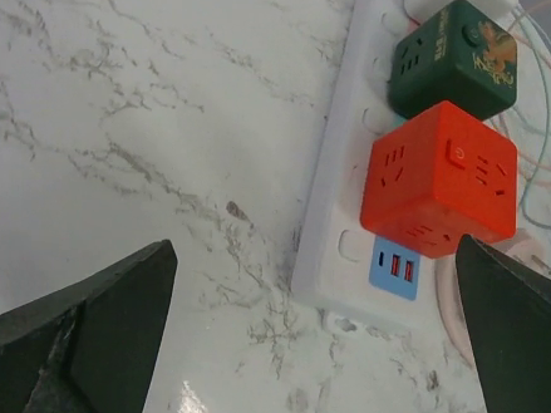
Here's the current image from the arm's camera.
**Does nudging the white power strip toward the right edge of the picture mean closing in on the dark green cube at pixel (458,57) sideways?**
yes

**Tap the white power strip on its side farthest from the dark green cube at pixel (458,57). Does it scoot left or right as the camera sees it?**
right

